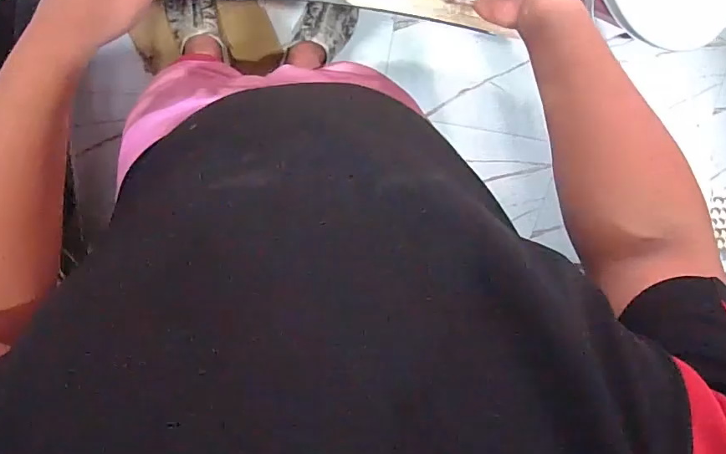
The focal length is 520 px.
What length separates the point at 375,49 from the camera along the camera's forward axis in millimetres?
1364

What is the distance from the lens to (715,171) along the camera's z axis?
1.739 m

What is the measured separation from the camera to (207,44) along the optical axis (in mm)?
1237

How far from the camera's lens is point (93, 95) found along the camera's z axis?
4.358 feet

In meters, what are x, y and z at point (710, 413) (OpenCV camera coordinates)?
(0.147, 0.073, 0.167)

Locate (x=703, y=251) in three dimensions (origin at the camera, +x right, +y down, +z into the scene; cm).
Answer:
(24.7, 1.3, 31.1)

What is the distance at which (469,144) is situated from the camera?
1609mm

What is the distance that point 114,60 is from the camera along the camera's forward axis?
4.260 feet

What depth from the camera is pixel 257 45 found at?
1.351 metres

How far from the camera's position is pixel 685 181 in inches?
13.23

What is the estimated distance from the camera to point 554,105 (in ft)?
1.368
